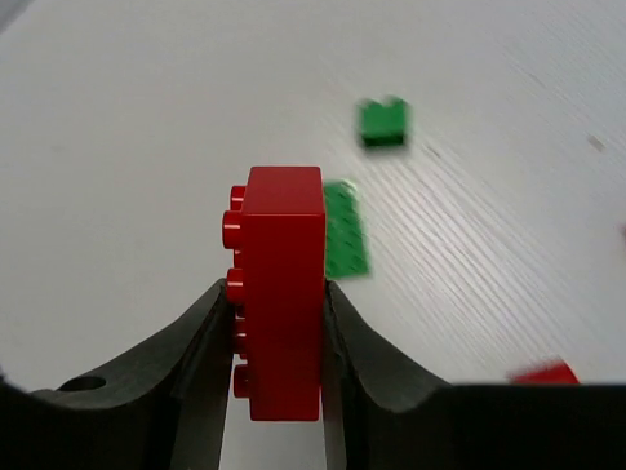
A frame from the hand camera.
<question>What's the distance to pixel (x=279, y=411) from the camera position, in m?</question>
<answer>Somewhere near 0.14 meters.</answer>
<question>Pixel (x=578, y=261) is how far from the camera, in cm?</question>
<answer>Around 31 centimeters.</answer>
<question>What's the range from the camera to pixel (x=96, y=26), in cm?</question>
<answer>38 centimeters.</answer>
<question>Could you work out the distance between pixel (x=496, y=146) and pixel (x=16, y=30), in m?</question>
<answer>approx 0.38 meters</answer>
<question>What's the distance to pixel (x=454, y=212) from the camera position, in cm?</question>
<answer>That's 33 centimeters.</answer>
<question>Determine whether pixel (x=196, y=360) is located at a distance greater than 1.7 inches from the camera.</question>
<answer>Yes</answer>
